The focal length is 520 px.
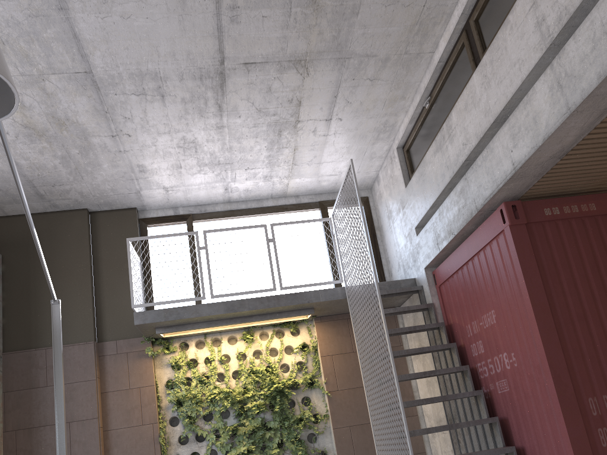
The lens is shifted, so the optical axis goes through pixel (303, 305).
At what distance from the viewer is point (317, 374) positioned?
293 inches

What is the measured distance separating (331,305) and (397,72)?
2.95 m

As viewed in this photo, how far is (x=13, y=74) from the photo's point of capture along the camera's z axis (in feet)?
16.1

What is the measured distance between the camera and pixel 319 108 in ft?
20.1

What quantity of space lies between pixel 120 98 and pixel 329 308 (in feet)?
11.8

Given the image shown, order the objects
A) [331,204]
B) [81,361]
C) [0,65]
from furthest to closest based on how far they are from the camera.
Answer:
[331,204]
[81,361]
[0,65]

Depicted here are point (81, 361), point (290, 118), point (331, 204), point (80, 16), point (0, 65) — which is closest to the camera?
point (0, 65)

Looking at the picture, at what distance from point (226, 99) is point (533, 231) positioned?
3494 mm

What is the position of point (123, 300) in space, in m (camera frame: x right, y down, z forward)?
(-2.54, -0.08, 7.32)

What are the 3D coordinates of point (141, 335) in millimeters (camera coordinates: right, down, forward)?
(-2242, 406, 7215)

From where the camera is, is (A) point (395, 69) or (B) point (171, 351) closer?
(A) point (395, 69)

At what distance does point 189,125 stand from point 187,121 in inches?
3.3

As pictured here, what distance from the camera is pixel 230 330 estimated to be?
7.42 meters

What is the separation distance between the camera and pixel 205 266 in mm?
7738

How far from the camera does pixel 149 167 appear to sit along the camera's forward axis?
6.78 metres

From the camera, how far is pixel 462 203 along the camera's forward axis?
534cm

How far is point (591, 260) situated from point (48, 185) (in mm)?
6413

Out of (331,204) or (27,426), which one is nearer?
(27,426)

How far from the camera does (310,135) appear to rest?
262 inches

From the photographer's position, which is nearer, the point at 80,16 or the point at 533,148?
the point at 533,148

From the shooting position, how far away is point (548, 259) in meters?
4.69

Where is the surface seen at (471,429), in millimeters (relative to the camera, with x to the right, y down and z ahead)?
(1880, 1382, 5815)

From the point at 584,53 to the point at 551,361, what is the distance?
7.75 feet
